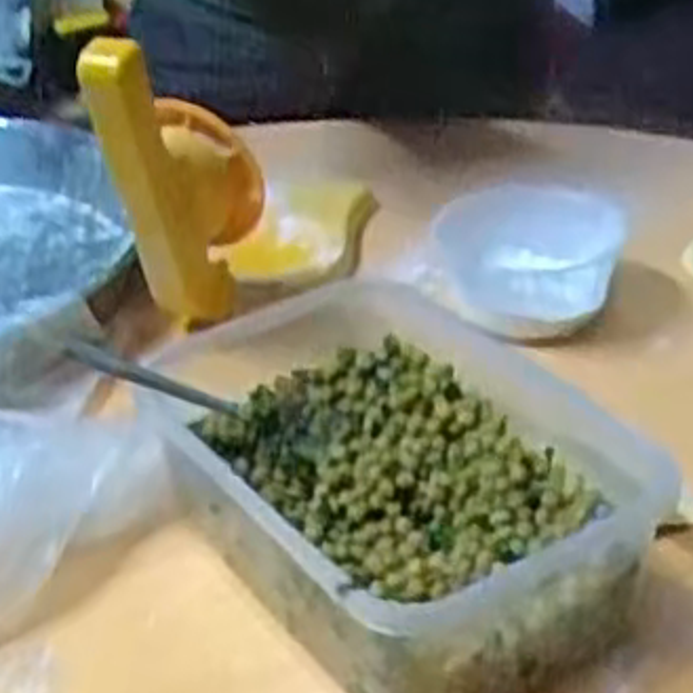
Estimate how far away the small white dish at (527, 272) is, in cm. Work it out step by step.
Edges: (426, 240), (626, 240)
Real size ≈ 12.1 cm
Size in pixels = 626 − 426 = 200 px
Focal length ≈ 1370 px
Distance from the camera = focal length × real size ÷ size in pixels = 1370 × 12.1 ÷ 200 = 82.9 cm
